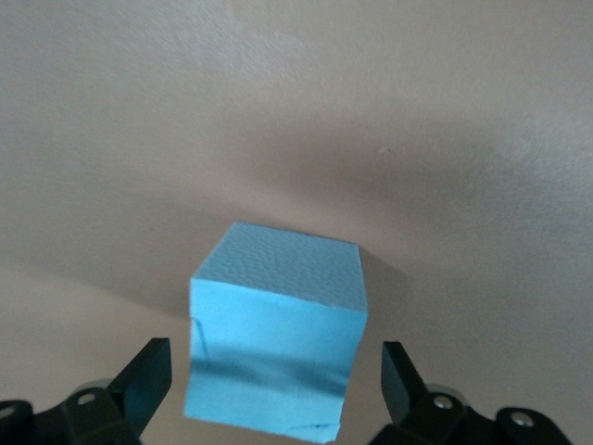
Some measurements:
For a straight-on approach to the blue block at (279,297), shift the end effector 4 millimeters right and 43 millimeters up.
